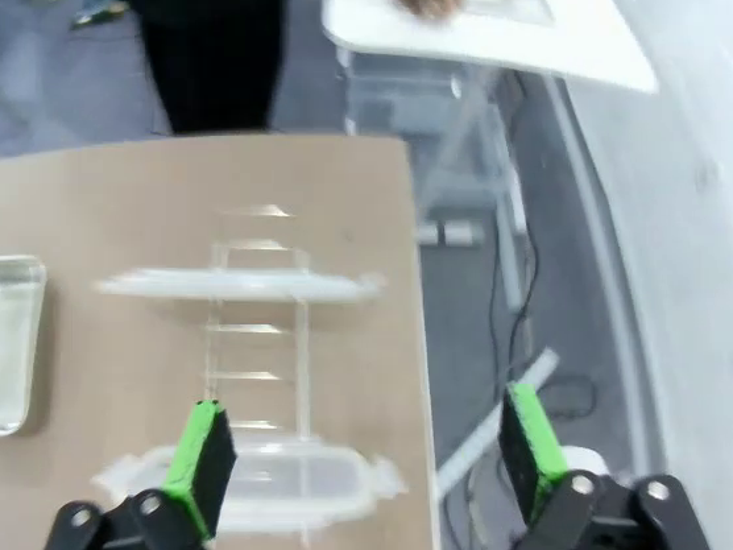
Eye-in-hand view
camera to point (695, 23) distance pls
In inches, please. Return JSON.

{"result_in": 42.2}

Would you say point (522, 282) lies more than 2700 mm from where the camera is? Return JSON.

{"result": false}

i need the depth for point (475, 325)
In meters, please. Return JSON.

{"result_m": 1.543}

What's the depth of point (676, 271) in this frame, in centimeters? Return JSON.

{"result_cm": 126.0}

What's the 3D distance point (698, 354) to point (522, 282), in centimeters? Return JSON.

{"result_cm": 65.2}

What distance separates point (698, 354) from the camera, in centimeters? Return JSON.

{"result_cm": 115.0}

